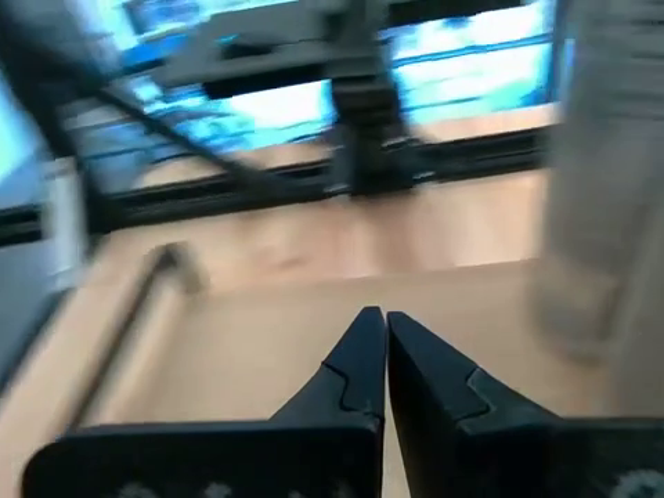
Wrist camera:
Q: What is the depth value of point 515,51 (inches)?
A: approx. 112.2 inches
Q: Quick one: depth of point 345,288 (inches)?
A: approx. 9.1 inches
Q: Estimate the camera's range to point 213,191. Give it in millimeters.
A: approx. 616 millimeters
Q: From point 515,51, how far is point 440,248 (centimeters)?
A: approx. 291.1 centimeters
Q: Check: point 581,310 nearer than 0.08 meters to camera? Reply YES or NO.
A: NO
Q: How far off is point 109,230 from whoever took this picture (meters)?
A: approx. 0.603 meters
